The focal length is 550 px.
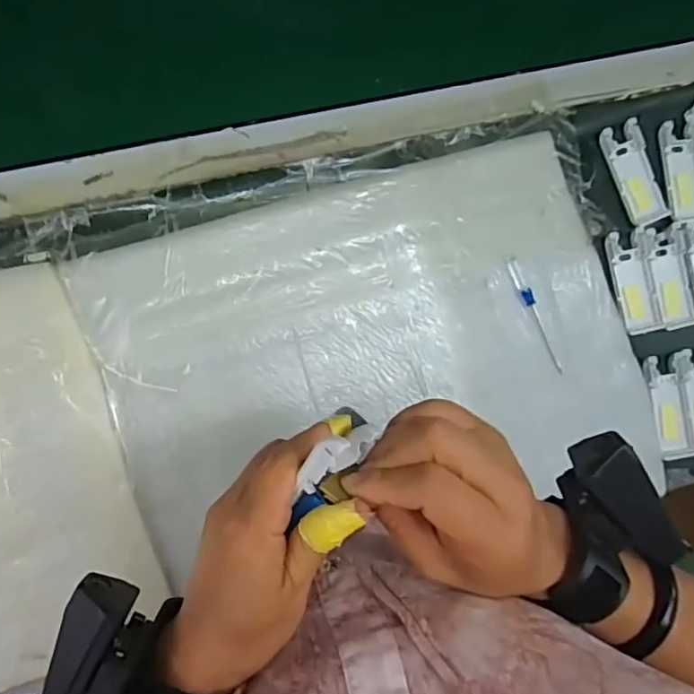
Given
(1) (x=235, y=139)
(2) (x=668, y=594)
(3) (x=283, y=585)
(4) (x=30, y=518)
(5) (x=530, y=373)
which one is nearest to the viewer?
(3) (x=283, y=585)

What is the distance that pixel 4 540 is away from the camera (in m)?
0.426

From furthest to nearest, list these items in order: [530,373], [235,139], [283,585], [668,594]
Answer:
[530,373] → [235,139] → [668,594] → [283,585]

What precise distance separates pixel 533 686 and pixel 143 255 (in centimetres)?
42.1

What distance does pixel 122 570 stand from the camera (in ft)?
1.490

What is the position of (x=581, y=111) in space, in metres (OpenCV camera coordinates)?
(0.228, -0.236, 0.596)

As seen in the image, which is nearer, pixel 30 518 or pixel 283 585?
pixel 283 585

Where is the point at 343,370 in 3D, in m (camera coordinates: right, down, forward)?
(-0.008, 0.023, 0.524)

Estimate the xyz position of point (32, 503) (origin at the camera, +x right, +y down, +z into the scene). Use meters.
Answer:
(-0.273, 0.135, 0.436)

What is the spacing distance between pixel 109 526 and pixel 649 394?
21.22 inches

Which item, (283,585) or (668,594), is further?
(668,594)

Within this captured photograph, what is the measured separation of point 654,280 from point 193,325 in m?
0.467

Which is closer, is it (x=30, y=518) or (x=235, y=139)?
(x=30, y=518)

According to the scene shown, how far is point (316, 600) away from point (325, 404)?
0.233 metres

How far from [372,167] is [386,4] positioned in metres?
0.178

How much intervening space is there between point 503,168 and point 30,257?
1.489 ft

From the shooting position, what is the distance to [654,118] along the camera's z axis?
24.04 inches

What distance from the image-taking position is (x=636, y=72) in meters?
0.612

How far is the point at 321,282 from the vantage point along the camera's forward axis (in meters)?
0.521

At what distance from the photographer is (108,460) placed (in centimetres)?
46.0

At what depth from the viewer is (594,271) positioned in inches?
22.97

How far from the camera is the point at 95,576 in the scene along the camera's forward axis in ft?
0.848

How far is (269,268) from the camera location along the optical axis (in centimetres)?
50.9
